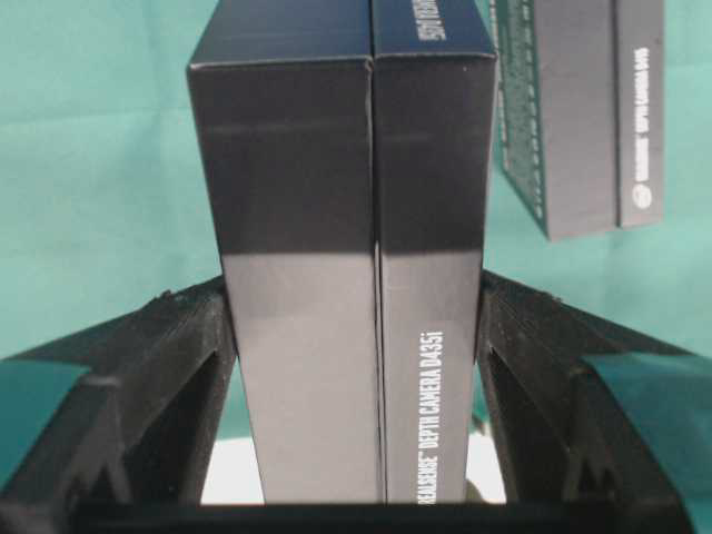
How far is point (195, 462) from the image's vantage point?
0.448 ft

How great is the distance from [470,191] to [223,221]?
0.045 metres

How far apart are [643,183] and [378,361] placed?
230mm

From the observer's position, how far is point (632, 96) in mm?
310

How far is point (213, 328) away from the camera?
0.144 metres

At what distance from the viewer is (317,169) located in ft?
0.401

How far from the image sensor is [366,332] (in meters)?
0.143

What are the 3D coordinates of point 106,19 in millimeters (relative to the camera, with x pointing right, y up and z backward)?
(-123, 125, -365)

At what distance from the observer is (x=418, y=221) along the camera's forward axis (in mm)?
129

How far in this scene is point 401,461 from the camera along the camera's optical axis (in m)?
0.161

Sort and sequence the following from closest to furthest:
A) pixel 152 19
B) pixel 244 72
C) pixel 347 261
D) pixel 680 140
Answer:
pixel 244 72
pixel 347 261
pixel 152 19
pixel 680 140

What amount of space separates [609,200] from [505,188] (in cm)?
9.2

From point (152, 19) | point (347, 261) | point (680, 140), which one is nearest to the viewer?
point (347, 261)

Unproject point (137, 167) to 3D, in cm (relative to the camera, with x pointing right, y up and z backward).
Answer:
(-11.7, 5.3, -40.0)

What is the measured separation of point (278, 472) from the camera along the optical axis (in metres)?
0.164

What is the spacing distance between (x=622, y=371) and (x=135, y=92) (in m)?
0.339

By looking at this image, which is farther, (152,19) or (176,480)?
(152,19)

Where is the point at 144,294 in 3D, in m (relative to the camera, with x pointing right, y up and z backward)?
(-0.123, -0.020, -0.435)

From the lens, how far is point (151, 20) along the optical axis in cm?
36.6

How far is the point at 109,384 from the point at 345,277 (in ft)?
0.172

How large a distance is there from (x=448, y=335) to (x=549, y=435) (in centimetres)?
2.8

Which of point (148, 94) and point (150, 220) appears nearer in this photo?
point (148, 94)
